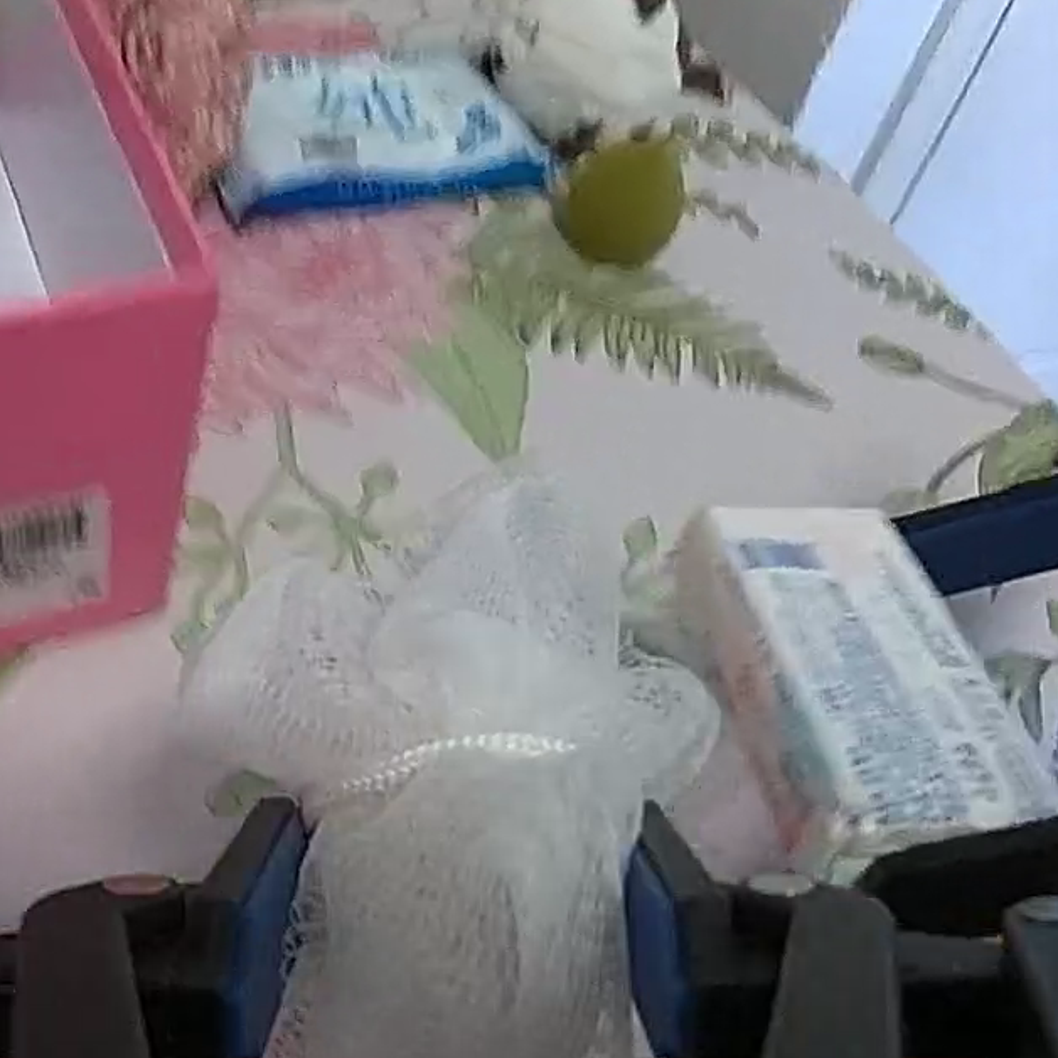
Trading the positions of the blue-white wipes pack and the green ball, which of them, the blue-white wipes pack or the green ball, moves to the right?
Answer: The blue-white wipes pack
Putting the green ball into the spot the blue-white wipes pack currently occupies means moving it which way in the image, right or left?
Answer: Left
